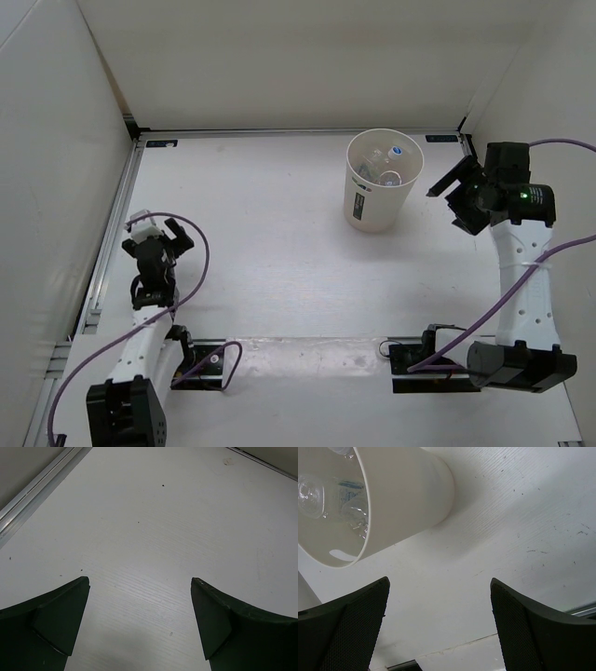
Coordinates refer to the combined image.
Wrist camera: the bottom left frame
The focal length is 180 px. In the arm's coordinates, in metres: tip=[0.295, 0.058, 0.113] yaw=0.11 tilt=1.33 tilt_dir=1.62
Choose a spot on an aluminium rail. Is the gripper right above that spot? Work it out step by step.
Aluminium rail: pixel (37, 486)
Going straight down, the gripper lands at: (123, 606)
Offset right in the picture ≈ -0.151 m
Offset up in the picture ≈ 0.186 m
Picture right, in the arm's axes = (cos(yaw), sin(yaw)) = (cos(0.11), sin(0.11)) = (0.994, 0.110)
Picture up, in the arm's axes = (-sin(yaw), cos(yaw)) = (-0.110, 0.994)
Move = offset right × picture right + offset up × picture up = -0.151 × (0.994, 0.110) + 0.186 × (-0.110, 0.994) = (-0.171, 0.168) m
Target = tip + move = (0.295, 0.058) + (-0.171, 0.168) = (0.124, 0.226) m
Length of the move = √((-0.171)² + 0.168²) = 0.240 m
Lined up (within 0.02 m)? 0.240 ≥ 0.02, so no
